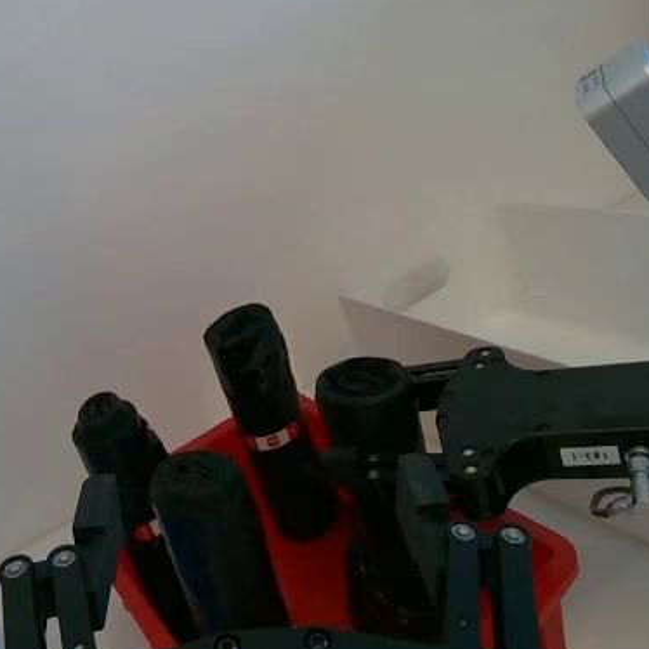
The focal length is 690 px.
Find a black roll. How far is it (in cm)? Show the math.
Location: (219, 542)
Edge pixels: (172, 561), (260, 529)
Size in pixels = √((260 − 172)² + (561 − 529)²) = 94 px
Real size ≈ 3.9 cm
Depth = focal length × real size ÷ size in pixels = 690 × 3.9 ÷ 94 = 28.6 cm
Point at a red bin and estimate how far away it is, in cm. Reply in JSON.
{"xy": [556, 564], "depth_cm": 30.6}
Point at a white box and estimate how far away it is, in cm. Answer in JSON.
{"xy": [575, 275], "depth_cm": 55.7}
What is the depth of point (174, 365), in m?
0.565
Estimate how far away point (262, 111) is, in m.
0.564
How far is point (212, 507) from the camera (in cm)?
27.1
